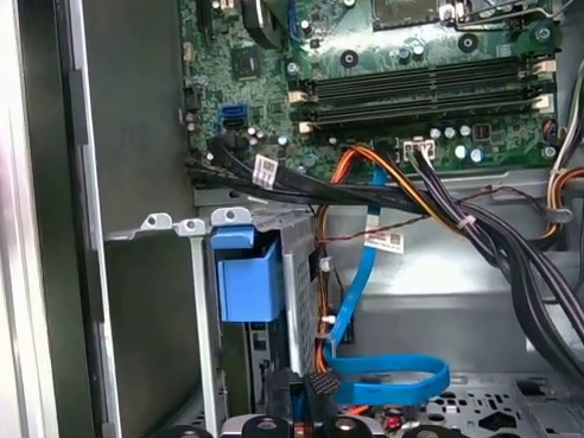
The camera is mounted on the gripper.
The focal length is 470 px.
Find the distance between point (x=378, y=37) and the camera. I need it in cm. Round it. 31 cm
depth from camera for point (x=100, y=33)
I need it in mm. 211 mm
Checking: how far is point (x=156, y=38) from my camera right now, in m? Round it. 0.30 m
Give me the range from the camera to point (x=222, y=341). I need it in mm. 205 mm
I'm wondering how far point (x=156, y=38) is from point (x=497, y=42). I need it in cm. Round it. 22 cm
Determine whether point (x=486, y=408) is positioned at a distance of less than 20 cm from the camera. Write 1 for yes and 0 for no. 0
